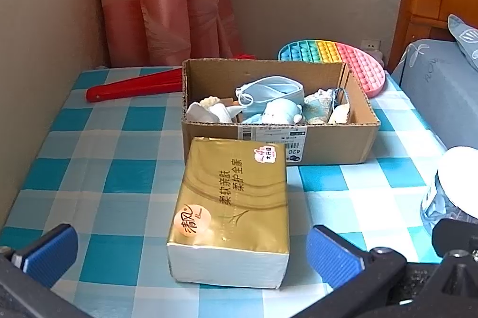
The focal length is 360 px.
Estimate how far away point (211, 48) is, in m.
0.778
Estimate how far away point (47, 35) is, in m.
0.465
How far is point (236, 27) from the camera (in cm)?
119.7
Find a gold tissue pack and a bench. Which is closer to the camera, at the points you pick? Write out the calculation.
Gold tissue pack: at (230, 215), depth ~ 27.9 cm
Bench: at (110, 191), depth ~ 38.9 cm
Depths: 27.9 < 38.9
Answer: gold tissue pack
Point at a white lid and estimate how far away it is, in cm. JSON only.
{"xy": [473, 184], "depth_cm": 26.9}
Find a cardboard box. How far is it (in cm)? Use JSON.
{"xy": [279, 129], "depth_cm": 36.6}
